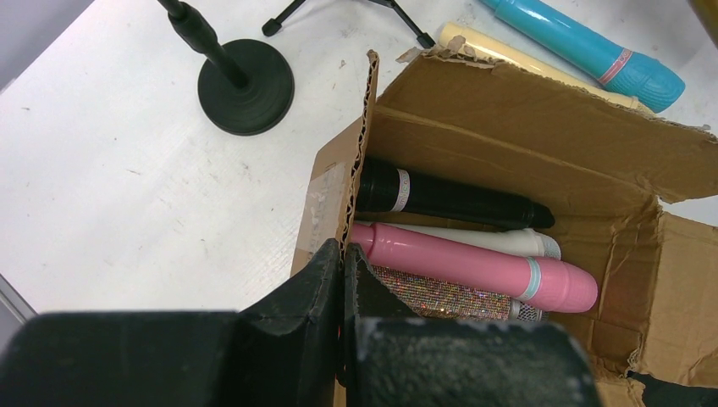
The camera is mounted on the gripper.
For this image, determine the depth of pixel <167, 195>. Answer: 41.9 cm
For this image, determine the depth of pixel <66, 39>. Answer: 43.8 cm
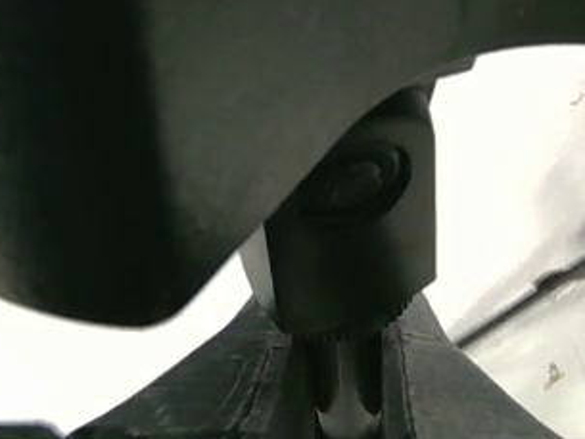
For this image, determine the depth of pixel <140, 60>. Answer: 5.1 cm
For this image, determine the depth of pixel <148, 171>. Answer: 5.6 cm
